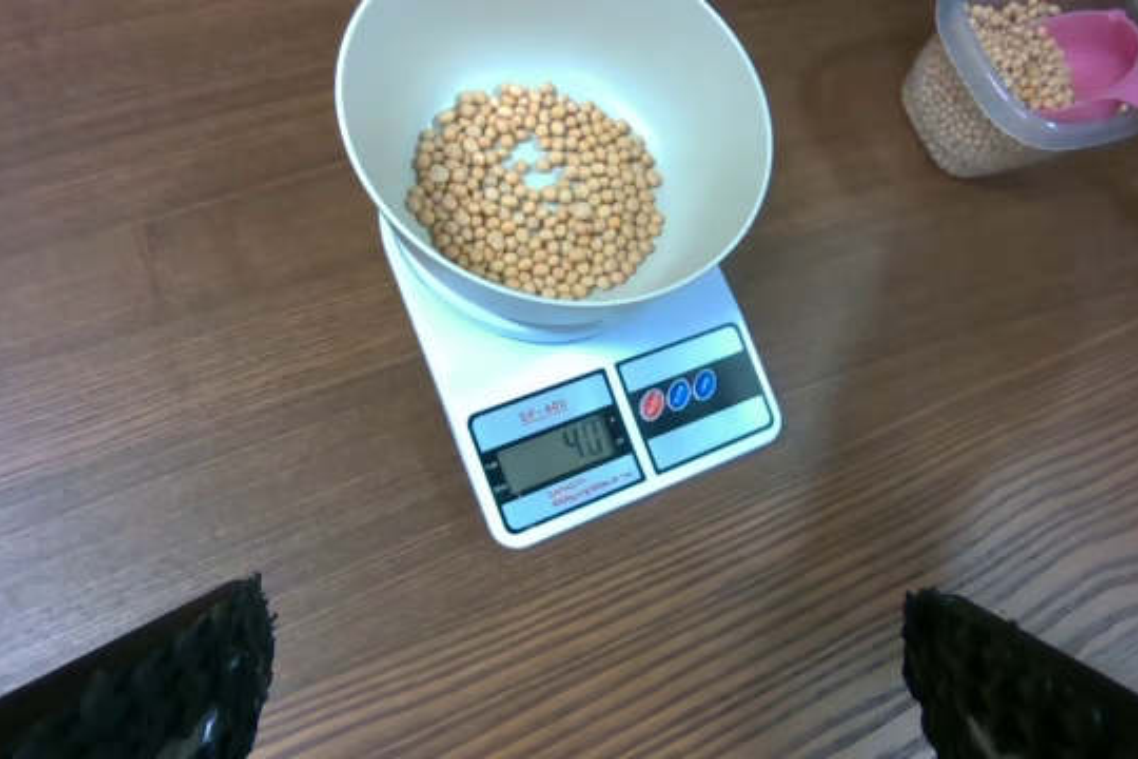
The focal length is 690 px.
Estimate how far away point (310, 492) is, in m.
0.297
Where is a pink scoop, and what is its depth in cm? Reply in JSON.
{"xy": [1101, 41], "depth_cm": 38.3}
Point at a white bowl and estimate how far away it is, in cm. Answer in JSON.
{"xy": [648, 55], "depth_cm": 31.4}
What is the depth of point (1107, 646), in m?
0.361
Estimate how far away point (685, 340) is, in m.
0.332
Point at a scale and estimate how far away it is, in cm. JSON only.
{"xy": [599, 410], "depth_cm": 31.5}
